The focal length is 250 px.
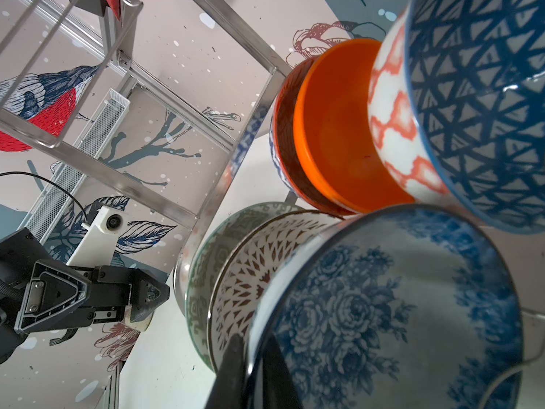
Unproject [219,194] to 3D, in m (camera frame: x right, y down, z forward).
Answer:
(-0.047, -0.008, 0.209)

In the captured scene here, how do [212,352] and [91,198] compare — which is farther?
[91,198]

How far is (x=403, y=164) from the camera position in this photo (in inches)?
4.29

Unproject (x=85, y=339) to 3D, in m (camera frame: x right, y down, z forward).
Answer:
(-0.537, 0.361, 0.660)

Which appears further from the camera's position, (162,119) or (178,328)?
(162,119)

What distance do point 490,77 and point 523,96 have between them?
19mm

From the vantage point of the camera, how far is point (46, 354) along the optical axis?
0.61m

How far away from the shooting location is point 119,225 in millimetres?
324

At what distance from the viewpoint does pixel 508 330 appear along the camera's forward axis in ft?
0.38

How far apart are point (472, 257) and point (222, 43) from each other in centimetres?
53.8

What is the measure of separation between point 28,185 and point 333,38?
0.78 meters

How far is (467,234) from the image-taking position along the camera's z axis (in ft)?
0.34

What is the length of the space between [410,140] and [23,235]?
1.398ft

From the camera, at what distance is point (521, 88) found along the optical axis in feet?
0.48

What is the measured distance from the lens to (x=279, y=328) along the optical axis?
0.346 ft

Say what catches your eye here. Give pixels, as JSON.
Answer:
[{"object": "blue-floral bowl", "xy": [377, 323]}]

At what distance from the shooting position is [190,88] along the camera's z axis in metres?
0.69

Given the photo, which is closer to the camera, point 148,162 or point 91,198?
point 91,198
